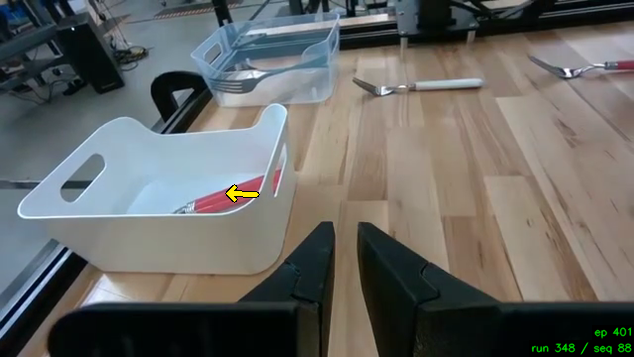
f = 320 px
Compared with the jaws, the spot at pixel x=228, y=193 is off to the left.
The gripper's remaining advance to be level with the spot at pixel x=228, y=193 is 20.4 cm.
